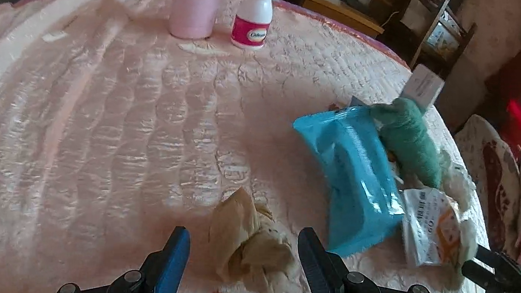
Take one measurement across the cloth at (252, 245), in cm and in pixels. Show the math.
Actual size ≈ 4.0 cm
Edge pixels: (216, 271), (276, 228)
Size in the image = √((276 - 216)² + (271 - 228)²) = 74 px
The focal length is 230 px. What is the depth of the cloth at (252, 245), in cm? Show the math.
Distance from the camera = focal length · actual size / size in the image = 230 · 4.0 / 74 = 12.4 cm
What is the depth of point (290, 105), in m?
0.24
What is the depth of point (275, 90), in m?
0.25
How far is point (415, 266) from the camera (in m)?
0.15
